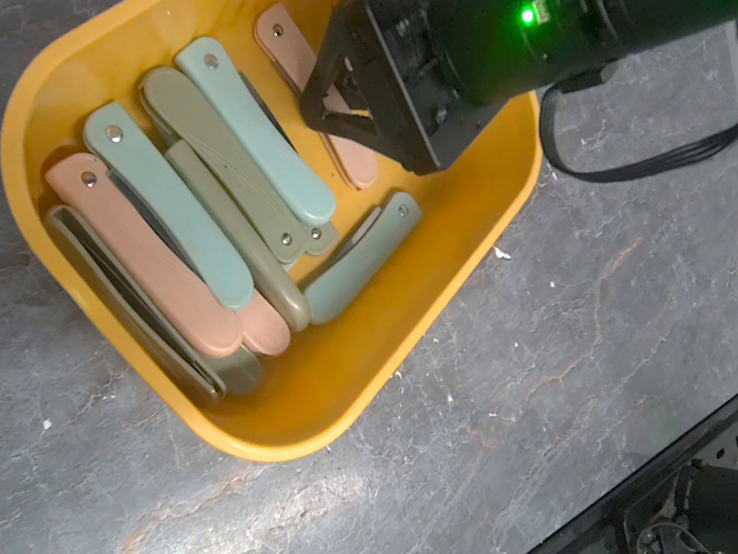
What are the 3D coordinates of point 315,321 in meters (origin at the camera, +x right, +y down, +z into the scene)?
(-0.028, 0.022, 0.261)

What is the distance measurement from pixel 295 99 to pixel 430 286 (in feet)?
0.392

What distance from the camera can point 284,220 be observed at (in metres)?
0.249

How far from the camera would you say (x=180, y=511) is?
0.230 meters

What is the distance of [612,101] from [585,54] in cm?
32.4

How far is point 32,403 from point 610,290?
0.405 m

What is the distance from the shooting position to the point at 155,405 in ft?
0.749

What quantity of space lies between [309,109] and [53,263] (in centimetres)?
15.0

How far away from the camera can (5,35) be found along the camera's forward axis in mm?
211

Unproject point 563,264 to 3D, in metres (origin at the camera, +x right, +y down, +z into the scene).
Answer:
(0.144, -0.008, 0.404)

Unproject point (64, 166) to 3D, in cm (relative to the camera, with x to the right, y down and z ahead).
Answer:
(-12.1, -4.0, 20.0)

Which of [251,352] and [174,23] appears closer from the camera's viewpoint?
[174,23]

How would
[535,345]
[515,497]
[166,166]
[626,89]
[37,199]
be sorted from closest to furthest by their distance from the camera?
[37,199], [166,166], [515,497], [535,345], [626,89]

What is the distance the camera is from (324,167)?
28.8cm

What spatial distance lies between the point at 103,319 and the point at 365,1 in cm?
13.1

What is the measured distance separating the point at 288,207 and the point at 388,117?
72 millimetres

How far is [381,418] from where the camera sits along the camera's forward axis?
0.975ft

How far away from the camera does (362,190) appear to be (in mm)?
298

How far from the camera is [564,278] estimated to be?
1.318 feet

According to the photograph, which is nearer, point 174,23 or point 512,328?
point 174,23

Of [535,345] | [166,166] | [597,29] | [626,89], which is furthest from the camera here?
[626,89]

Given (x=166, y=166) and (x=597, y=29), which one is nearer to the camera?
(x=597, y=29)

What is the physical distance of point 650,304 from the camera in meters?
0.464
